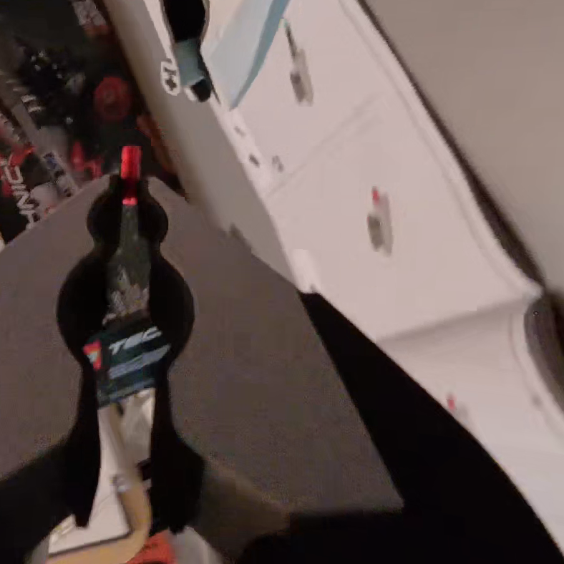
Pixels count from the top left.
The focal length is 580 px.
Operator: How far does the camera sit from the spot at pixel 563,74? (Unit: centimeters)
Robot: 20.5 cm
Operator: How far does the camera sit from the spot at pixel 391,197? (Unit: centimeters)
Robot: 27.3 cm
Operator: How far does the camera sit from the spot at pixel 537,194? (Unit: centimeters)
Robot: 22.7 cm
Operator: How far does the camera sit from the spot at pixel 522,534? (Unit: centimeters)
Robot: 7.4 cm
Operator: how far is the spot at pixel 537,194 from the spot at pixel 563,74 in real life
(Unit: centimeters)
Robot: 4.0 cm
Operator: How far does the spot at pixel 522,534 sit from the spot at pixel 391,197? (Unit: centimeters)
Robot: 21.0 cm
